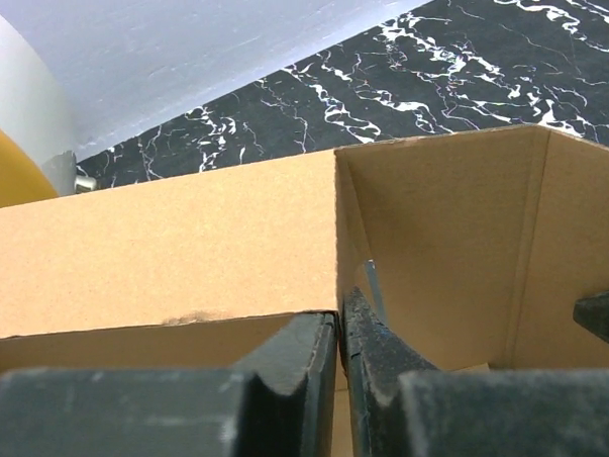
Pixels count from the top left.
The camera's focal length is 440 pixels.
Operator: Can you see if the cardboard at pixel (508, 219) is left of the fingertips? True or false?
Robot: False.
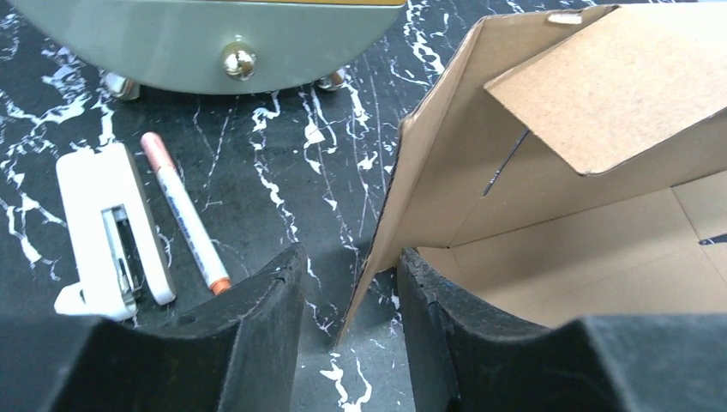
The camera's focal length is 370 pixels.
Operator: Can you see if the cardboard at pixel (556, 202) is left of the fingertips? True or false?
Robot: False.
